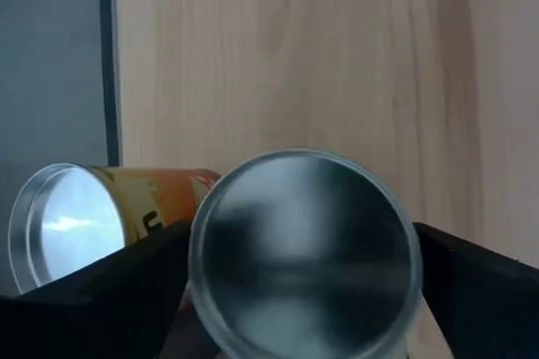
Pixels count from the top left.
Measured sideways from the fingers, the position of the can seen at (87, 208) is 8.3 cm to the left.
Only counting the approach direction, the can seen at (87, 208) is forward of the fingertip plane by 1.5 cm.
